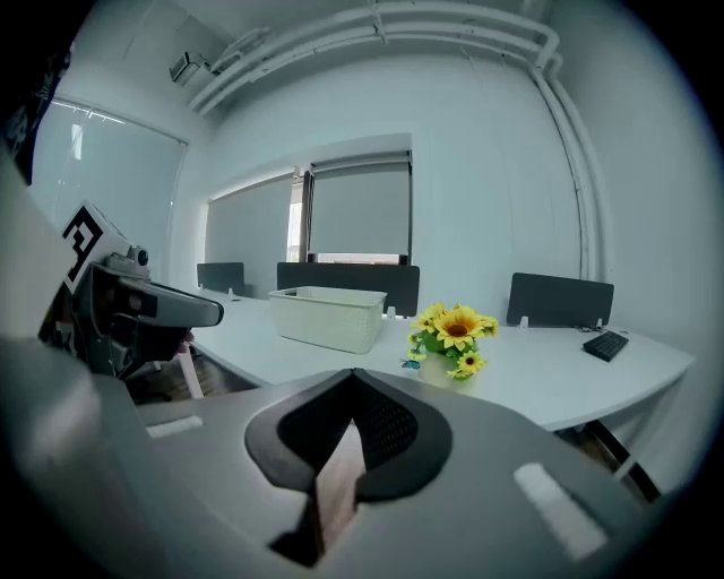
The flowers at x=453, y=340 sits 25.8 cm from the camera.
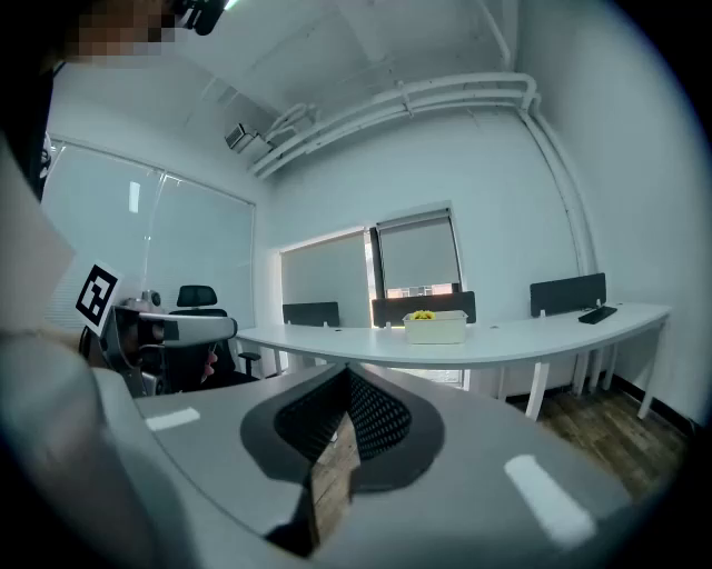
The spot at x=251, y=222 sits 190.9 cm from the camera.
